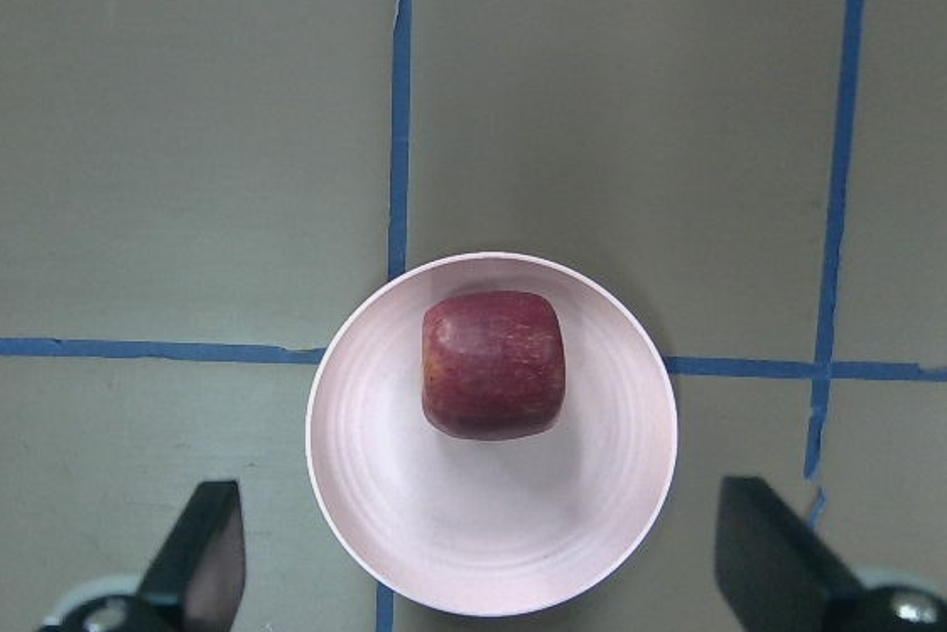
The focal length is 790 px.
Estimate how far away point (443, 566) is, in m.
0.443
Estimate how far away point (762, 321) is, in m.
0.439
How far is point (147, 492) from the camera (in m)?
0.452
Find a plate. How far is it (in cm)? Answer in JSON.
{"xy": [471, 528], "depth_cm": 44.7}
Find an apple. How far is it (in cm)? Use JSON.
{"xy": [492, 345], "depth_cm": 36.3}
